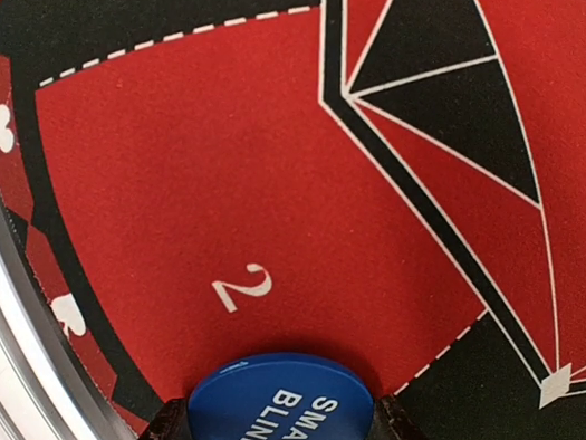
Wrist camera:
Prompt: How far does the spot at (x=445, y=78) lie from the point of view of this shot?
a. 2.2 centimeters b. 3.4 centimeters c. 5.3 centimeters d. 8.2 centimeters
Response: d

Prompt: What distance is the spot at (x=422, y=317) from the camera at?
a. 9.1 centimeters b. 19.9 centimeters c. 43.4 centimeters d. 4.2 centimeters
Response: a

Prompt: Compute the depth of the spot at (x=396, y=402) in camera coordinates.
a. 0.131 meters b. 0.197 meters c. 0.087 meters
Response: c

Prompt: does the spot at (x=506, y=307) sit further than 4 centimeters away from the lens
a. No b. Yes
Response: b

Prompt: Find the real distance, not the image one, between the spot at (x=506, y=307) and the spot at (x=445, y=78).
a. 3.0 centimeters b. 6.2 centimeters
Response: b

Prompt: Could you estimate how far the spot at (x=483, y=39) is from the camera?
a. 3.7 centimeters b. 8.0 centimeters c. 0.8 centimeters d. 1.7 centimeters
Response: b

